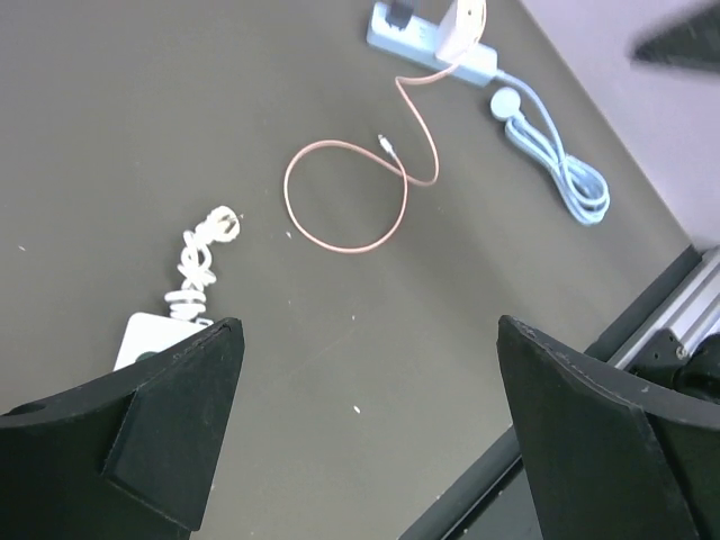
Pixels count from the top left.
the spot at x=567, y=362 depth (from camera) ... 99 millimeters
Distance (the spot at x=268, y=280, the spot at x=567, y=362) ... 360 millimeters
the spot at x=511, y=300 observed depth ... 516 millimeters
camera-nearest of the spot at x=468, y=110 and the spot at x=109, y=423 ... the spot at x=109, y=423
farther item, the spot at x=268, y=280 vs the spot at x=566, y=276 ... the spot at x=566, y=276
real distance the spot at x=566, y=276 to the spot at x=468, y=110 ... 248 millimeters
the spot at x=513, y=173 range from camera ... 569 millimeters
